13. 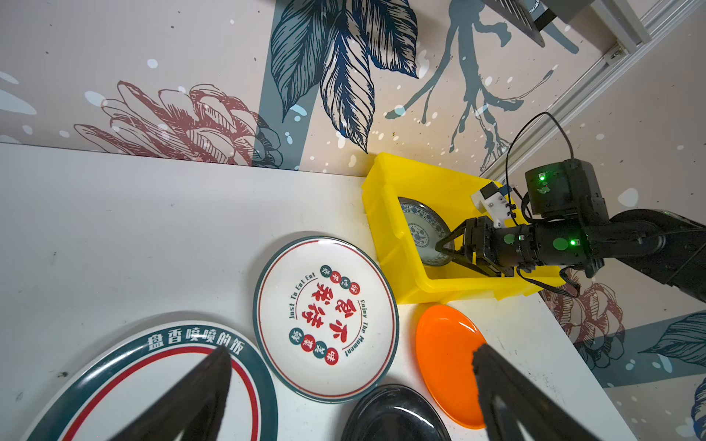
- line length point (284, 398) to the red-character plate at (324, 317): 0.09m
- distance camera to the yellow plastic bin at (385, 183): 0.41m
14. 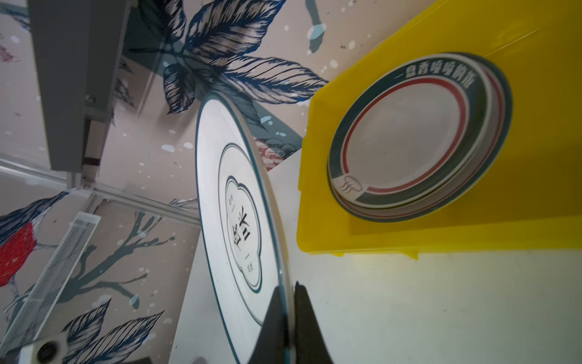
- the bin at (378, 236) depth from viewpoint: 0.18m
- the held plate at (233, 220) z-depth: 0.17m
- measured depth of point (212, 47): 0.35m
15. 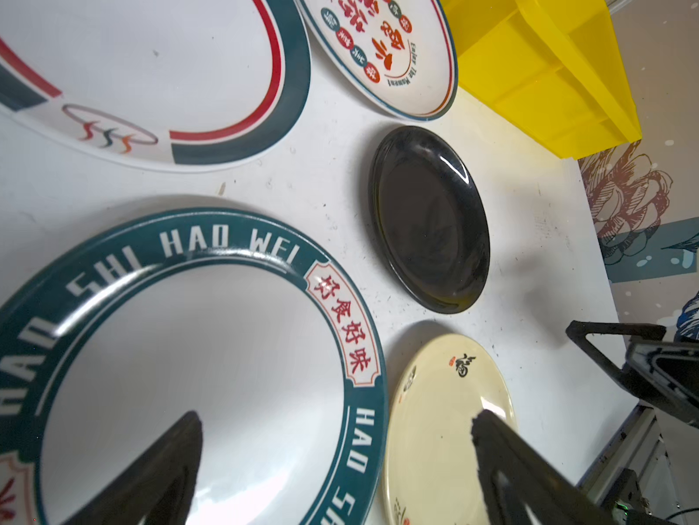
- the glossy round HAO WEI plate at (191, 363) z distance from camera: 0.14m
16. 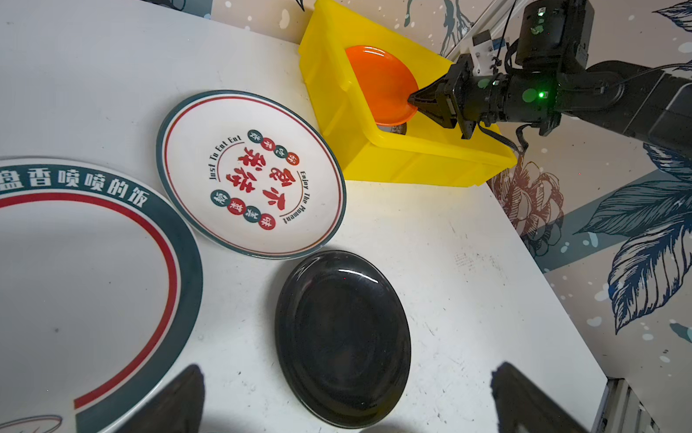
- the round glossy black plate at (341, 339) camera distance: 0.30m
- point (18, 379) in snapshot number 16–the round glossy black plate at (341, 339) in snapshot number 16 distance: 0.22m
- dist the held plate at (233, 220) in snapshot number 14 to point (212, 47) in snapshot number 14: 0.32m
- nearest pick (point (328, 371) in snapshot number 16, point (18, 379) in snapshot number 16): point (18, 379) in snapshot number 16
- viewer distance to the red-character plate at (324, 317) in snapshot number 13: 0.33m
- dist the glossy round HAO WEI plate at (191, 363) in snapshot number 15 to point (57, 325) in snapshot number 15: 0.05m
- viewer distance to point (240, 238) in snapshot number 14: 0.16m
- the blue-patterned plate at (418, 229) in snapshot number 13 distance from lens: 0.50m
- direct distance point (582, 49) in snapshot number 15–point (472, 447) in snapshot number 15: 0.64m
